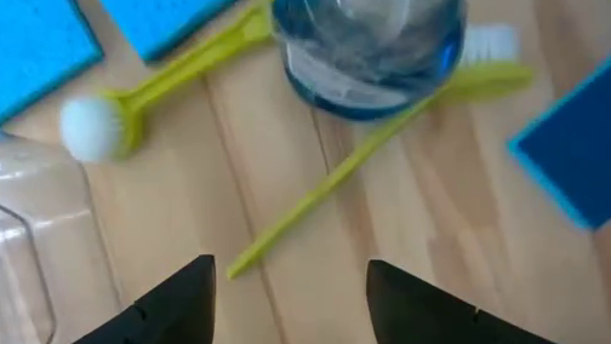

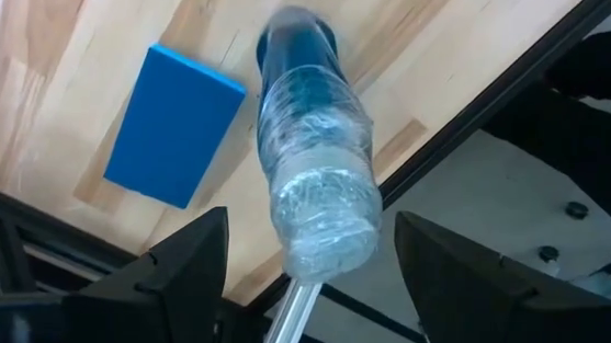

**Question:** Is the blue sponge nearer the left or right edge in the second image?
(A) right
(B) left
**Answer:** B

